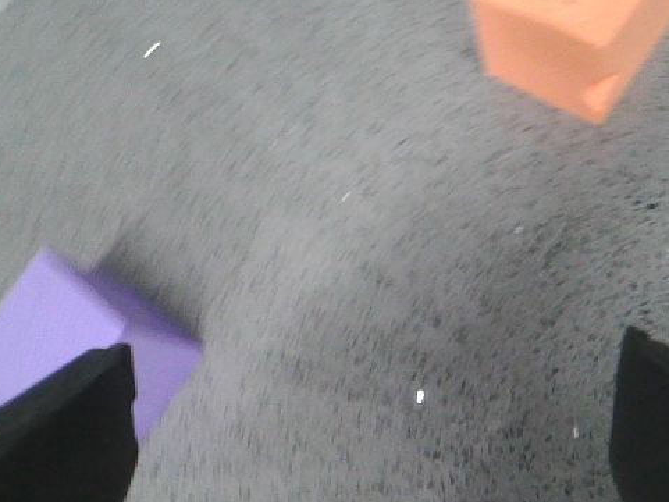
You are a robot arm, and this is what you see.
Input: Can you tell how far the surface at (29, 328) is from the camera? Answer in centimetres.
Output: Close to 29.5 centimetres.
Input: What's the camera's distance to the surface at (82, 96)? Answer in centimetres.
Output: It's about 41.4 centimetres away.
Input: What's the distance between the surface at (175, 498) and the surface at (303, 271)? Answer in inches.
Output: That's roughly 4.6 inches.
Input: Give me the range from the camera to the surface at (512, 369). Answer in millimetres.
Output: Roughly 279 millimetres from the viewpoint.
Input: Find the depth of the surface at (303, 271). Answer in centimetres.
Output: Around 32.6 centimetres.
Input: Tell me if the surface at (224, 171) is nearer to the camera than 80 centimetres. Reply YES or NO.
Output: YES
